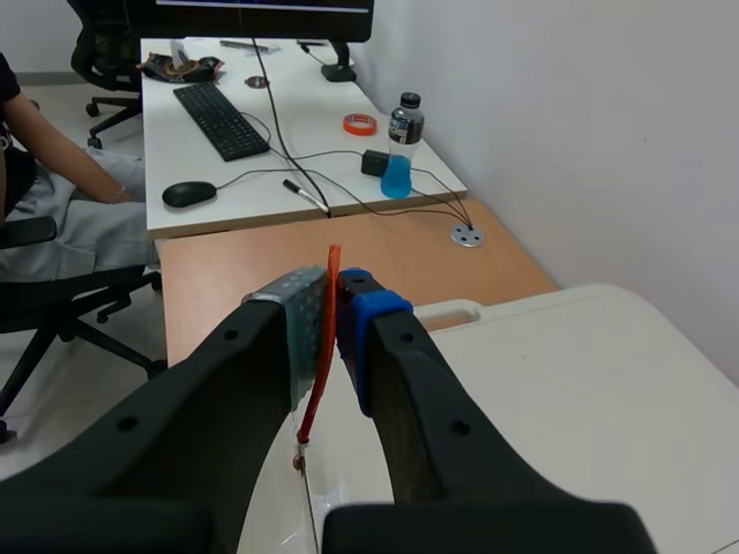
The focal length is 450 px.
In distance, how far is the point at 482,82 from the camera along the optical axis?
0.943 meters

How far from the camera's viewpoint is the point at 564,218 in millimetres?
808

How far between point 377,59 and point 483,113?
22.47 inches

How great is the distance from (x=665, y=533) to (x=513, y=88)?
2.476 ft

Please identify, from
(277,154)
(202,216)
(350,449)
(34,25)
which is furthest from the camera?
(34,25)

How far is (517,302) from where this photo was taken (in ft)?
1.680

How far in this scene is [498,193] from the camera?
0.968 meters

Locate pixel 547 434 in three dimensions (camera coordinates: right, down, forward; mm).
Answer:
(155, 145, 405)

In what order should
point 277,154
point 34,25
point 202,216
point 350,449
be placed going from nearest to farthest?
point 350,449 < point 202,216 < point 277,154 < point 34,25

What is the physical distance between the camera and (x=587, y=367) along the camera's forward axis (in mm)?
464

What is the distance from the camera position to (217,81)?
130.8cm

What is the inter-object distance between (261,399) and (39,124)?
1225 millimetres

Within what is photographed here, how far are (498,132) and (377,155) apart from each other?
26.8 centimetres

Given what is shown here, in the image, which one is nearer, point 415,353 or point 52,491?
point 52,491

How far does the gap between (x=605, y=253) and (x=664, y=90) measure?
255mm

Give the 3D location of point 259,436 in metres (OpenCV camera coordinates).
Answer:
(-0.024, 0.034, 0.093)

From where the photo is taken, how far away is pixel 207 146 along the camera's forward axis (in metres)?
1.054

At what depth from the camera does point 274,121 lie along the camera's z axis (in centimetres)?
117.4

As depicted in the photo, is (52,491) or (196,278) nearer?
(52,491)

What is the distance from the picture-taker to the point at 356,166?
1.061m

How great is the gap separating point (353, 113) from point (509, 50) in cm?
52.1

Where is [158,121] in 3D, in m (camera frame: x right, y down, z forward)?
(-0.538, -0.378, 1.108)

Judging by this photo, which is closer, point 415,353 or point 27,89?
point 415,353
